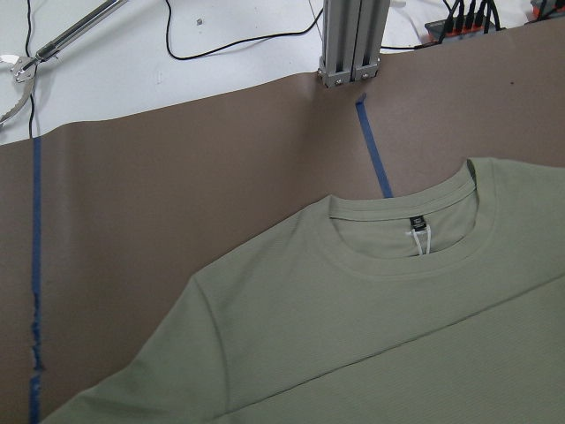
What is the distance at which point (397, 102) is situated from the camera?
0.49 meters

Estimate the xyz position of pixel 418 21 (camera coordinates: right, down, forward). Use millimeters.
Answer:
(218, -307, 663)

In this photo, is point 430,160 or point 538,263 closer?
point 538,263

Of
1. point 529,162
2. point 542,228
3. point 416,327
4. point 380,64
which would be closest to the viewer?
point 416,327

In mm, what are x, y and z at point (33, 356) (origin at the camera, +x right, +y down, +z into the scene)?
(-257, 149, 417)

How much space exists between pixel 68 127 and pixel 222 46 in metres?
0.29

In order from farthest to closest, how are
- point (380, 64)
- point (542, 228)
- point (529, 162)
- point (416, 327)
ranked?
point (380, 64)
point (529, 162)
point (542, 228)
point (416, 327)

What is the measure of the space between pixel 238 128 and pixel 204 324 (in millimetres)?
232

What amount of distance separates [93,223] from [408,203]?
1.163 ft

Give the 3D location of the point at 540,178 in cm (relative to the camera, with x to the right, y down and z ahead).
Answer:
(28.2, -3.5, 44.7)

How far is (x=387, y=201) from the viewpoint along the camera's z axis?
449 millimetres

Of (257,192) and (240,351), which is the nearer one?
(240,351)

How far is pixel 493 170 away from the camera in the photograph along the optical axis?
45.0 centimetres

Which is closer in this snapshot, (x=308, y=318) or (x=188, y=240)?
(x=308, y=318)

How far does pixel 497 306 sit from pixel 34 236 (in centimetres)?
50.1

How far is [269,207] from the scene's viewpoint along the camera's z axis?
0.46 m

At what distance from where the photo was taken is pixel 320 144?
1.576 feet

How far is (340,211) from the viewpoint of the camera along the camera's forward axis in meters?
0.45

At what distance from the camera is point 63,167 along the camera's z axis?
493 mm

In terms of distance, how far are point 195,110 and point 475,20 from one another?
0.43 meters

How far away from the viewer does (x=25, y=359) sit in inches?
16.40

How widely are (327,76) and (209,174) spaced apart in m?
0.18

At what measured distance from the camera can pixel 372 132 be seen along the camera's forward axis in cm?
48.1
